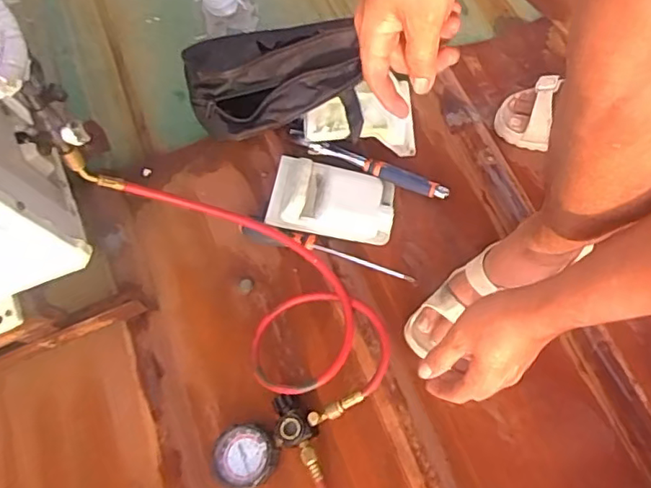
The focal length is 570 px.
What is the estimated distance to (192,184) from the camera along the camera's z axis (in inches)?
34.94

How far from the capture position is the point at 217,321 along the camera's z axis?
795 millimetres

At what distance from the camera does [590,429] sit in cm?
65.8

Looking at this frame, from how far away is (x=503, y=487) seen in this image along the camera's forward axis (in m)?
0.65

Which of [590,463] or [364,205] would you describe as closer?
[590,463]

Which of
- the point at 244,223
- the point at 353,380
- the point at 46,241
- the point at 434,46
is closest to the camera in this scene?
the point at 434,46

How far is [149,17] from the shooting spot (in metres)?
1.09

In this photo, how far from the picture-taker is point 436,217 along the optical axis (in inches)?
31.70

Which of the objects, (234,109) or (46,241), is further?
(234,109)

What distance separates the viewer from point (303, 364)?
0.75 meters

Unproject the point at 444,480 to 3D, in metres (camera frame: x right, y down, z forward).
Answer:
(0.139, 0.274, 0.642)

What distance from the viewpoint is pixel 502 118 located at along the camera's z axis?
837 millimetres

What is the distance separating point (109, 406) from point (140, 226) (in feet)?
0.80

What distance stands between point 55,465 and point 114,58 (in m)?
0.65

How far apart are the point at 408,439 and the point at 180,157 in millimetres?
545

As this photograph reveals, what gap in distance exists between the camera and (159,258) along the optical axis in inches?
33.41

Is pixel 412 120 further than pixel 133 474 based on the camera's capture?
Yes

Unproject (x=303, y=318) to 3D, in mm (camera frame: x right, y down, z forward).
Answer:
(-23, 98, 759)

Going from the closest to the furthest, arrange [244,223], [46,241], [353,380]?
1. [46,241]
2. [353,380]
3. [244,223]

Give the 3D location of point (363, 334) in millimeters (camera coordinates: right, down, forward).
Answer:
(52, 116, 730)

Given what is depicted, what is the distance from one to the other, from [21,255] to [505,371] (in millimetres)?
495

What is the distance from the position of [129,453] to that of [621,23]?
0.72 m

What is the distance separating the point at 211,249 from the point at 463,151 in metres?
0.39
